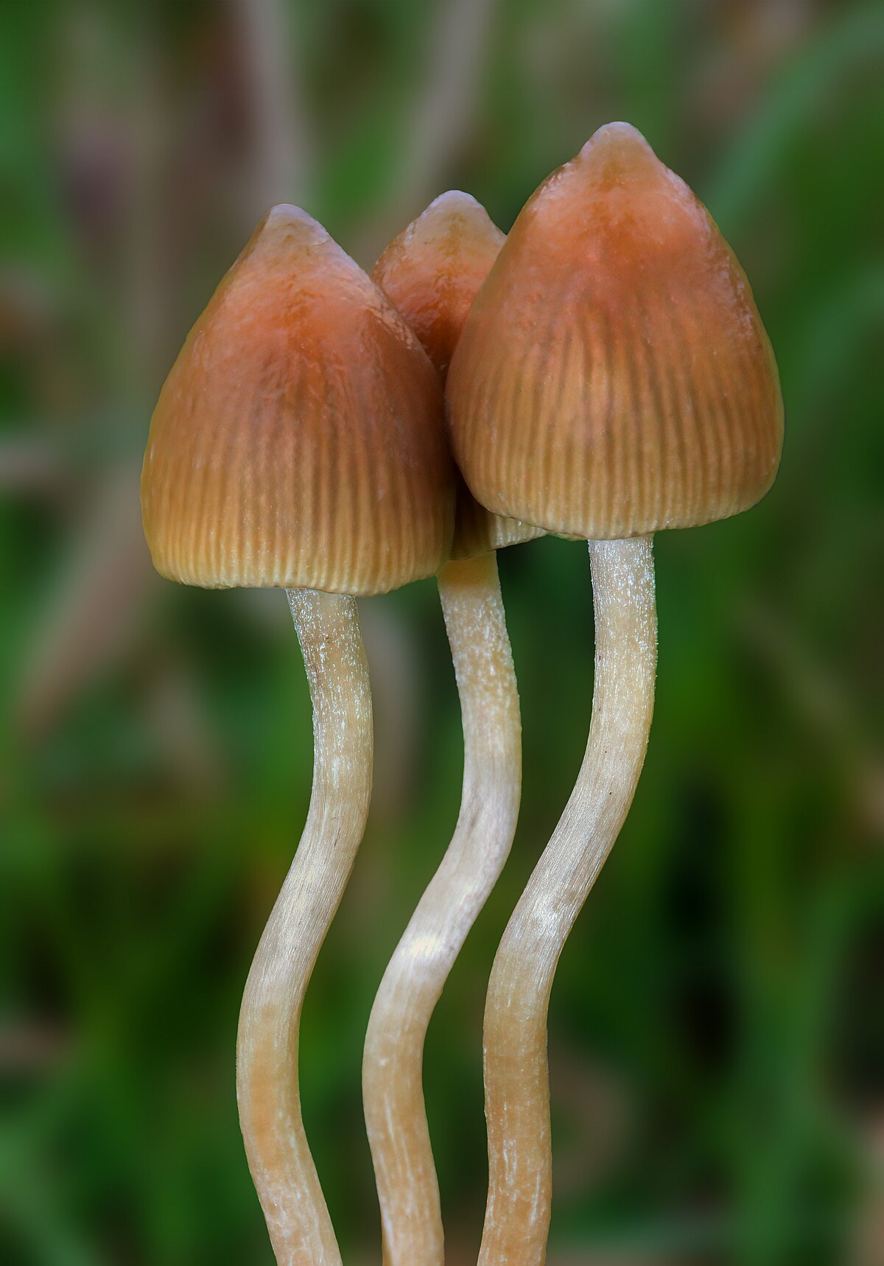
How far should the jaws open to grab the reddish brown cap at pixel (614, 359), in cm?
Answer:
1.1
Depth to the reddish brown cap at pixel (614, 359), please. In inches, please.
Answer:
3.0
